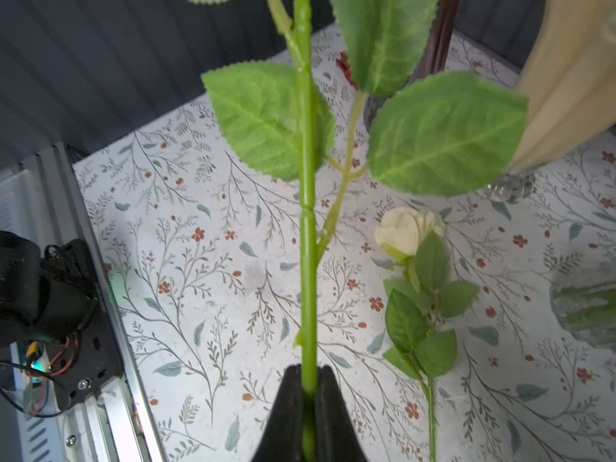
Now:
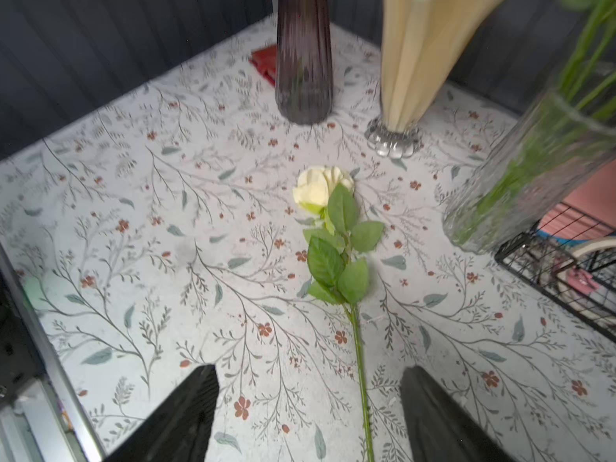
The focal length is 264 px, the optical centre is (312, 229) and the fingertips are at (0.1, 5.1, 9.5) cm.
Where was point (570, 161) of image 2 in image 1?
out of view
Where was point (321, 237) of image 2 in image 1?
[404, 292]
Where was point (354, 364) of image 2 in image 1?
[425, 447]
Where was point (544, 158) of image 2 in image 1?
out of view
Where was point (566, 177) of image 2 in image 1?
out of view
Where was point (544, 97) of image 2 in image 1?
out of view
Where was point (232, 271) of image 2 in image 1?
[300, 307]
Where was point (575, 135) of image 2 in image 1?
out of view
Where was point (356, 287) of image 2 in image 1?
[438, 361]
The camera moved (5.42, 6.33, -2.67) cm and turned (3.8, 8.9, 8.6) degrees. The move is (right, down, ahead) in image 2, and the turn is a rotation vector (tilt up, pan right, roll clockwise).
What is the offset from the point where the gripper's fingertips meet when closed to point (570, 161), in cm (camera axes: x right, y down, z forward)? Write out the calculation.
In image 1: out of view, so can't triangulate
Estimated depth ≈ 20.3 cm
Right of the camera ≈ 20.0 cm
Down from the camera ≈ -4.9 cm
Offset = (right, down, depth) − fingertips = (20.0, -4.9, 20.3) − (0.1, 5.1, 9.5) = (19.9, -10.0, 10.8) cm
Would the fingertips close on that exact spot? no
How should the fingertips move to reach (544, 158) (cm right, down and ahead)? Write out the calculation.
In image 1: out of view, so can't triangulate
Estimated depth ≈ 21.7 cm
Right of the camera ≈ 19.2 cm
Down from the camera ≈ -5.4 cm
Offset = (right, down, depth) − fingertips = (19.2, -5.4, 21.7) − (0.1, 5.1, 9.5) = (19.1, -10.5, 12.2) cm
Would the fingertips close on that exact spot? no
